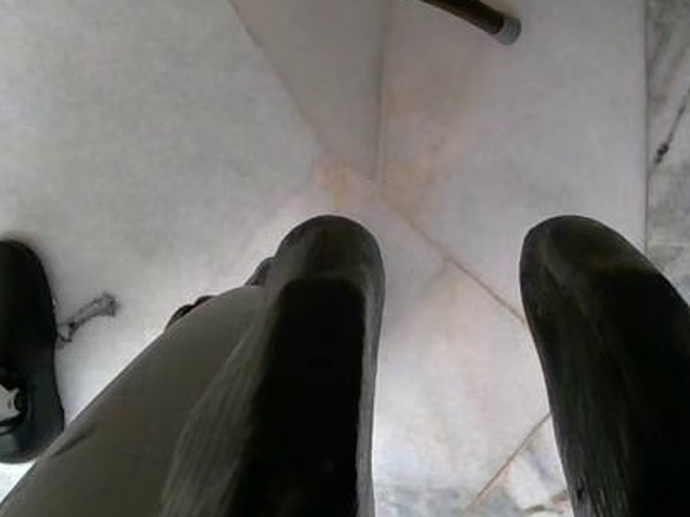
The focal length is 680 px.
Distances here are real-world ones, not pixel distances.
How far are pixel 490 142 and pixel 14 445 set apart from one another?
472 mm

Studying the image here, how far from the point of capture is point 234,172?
62.3 cm

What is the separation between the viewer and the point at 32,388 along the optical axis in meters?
0.60

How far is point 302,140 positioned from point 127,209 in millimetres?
168

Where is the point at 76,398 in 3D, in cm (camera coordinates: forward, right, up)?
(64.9, -23.7, -12.2)

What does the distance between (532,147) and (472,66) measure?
0.09 m

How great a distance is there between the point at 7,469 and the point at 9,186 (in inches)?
10.20

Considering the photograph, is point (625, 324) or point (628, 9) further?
point (628, 9)

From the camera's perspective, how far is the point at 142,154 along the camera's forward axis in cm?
62.7

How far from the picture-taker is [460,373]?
62.7cm

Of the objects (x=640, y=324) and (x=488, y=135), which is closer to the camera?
(x=640, y=324)

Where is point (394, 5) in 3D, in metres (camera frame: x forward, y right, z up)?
(0.600, 0.044, 0.228)

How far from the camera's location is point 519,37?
0.60 metres

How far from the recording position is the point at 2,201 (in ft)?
2.10

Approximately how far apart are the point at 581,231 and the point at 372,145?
0.53 m

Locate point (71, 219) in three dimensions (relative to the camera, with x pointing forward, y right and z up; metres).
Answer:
(0.638, -0.242, 0.036)

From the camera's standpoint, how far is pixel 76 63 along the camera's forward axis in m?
0.62

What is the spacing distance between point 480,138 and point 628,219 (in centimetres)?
15.5

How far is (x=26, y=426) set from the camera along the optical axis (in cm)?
59.7

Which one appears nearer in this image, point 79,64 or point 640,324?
point 640,324

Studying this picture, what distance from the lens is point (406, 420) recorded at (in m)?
0.64
